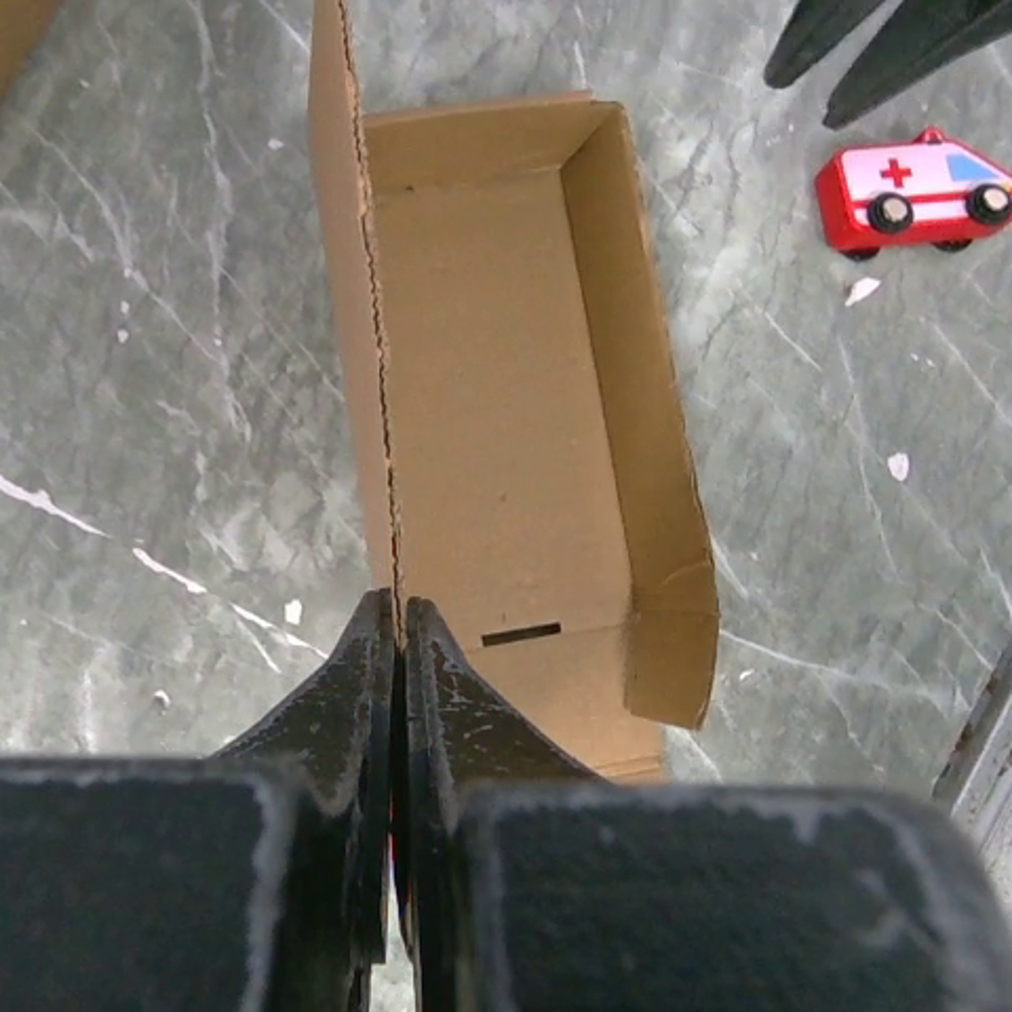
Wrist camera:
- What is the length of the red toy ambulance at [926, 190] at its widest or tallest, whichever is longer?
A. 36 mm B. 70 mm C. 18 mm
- B
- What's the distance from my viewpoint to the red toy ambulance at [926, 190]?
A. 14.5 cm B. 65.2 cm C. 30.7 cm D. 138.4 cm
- C
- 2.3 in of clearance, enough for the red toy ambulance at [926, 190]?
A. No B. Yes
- B
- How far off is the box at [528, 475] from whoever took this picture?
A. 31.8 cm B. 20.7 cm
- A
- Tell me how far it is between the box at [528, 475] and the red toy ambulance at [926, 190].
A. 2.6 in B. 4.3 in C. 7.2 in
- C
